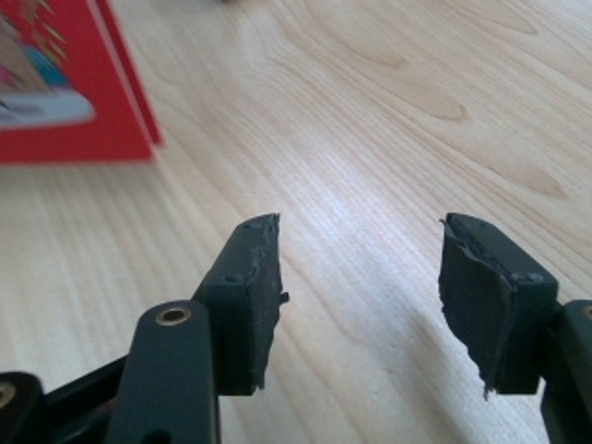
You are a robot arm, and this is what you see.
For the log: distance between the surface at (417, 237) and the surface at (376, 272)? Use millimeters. 20
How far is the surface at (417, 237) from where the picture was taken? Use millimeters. 145
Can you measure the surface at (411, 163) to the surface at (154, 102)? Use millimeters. 127
